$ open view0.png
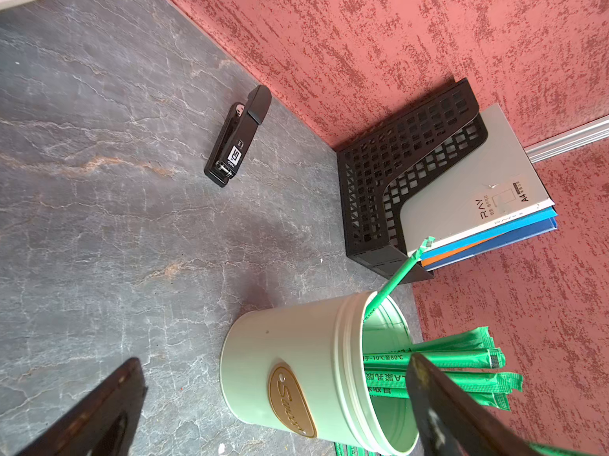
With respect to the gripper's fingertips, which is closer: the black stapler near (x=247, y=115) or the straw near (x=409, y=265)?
The straw.
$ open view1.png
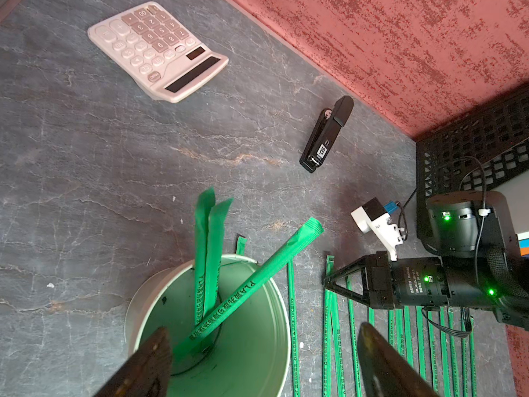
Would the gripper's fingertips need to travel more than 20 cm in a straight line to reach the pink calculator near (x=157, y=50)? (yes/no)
Yes.
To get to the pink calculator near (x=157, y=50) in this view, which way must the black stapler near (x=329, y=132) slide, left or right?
Left.
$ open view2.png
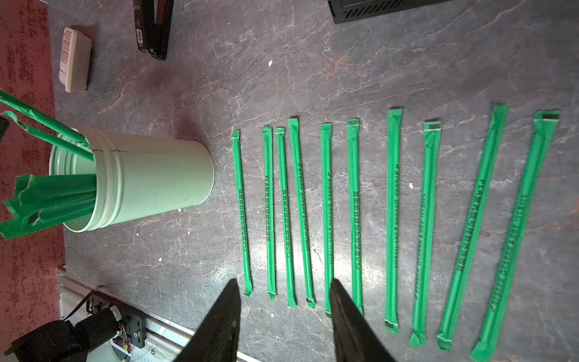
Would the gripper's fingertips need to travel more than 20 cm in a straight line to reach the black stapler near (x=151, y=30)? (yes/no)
Yes.
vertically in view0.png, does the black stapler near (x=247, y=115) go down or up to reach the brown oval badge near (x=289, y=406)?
Down.
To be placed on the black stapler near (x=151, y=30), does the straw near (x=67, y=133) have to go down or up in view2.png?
Up.
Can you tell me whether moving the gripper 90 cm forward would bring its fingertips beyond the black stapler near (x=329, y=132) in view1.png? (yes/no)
Yes.
